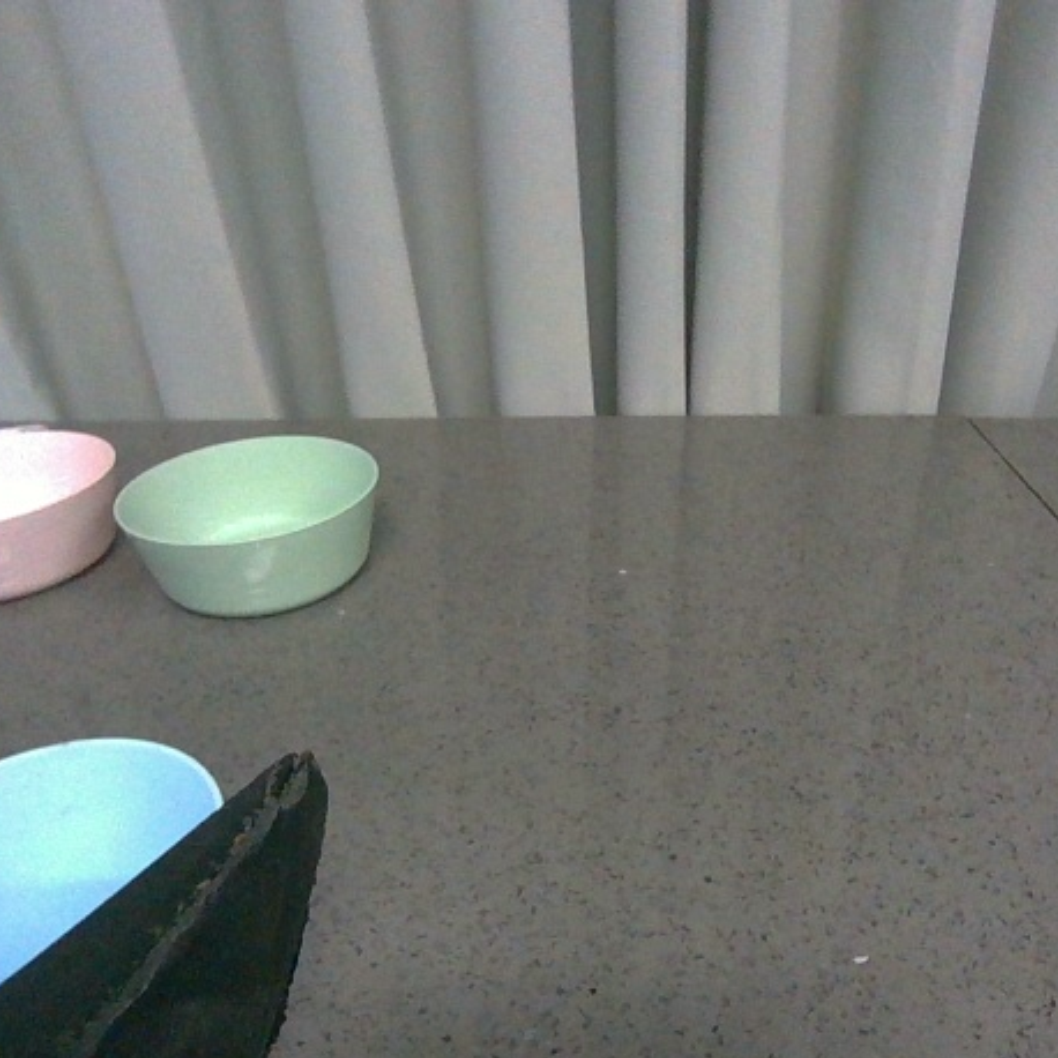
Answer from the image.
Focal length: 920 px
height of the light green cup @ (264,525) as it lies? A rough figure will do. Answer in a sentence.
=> Its top is 0.04m up.
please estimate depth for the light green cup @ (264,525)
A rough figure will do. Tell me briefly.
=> Looks like 0.48m.
